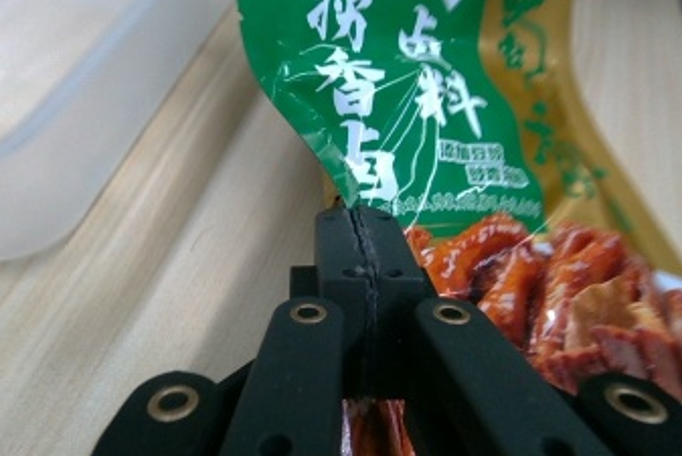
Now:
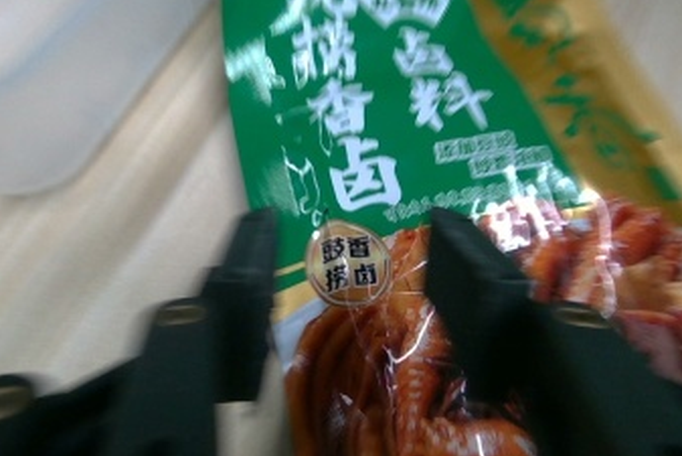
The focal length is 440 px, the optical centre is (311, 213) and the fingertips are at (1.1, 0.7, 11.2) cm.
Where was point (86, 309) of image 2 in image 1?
[88, 385]
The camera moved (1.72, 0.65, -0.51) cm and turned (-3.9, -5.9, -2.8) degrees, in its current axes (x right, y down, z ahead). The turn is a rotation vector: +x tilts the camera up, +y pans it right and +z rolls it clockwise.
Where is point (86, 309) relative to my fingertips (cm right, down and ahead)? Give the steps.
Same point in image 1: (88, 385)
Lens distortion: small
With the camera's turn undone = (88, 385) rotated by (3.9, 5.9, 2.8) degrees = (140, 335)
Parallax in x = 140 − 86 = 54 px
Pixels from centre = 140 − 311 = -171 px
Depth = (focal length × move right − pixels from centre × move ahead) ÷ parallax = (440 × 1.72 − (-171) × (-0.51)) ÷ 54 = (756.8 − 87.21) ÷ 54 = 669.59 ÷ 54 = 12.4 cm
Right of the camera = (x − centre x) × depth ÷ focal length = (86 − 311) × 12.4 ÷ 440 = -6.3 cm
Down from the camera = (y − centre y) × depth ÷ focal length = (309 − 213) × 12.4 ÷ 440 = 2.7 cm
Offset = (right, down, depth) − fingertips = (-6.3, 2.7, 12.4) − (1.1, 0.7, 11.2) = (-7.4, 2.0, 1.2) cm
If I closed now, would that point be between the fingertips? no
